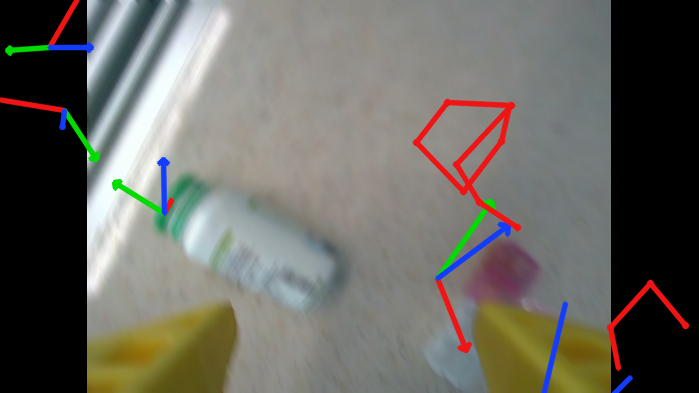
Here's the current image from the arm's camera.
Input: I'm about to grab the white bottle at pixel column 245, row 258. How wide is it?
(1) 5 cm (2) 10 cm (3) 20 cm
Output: 1
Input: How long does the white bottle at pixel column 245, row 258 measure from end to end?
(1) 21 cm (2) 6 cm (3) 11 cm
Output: 3
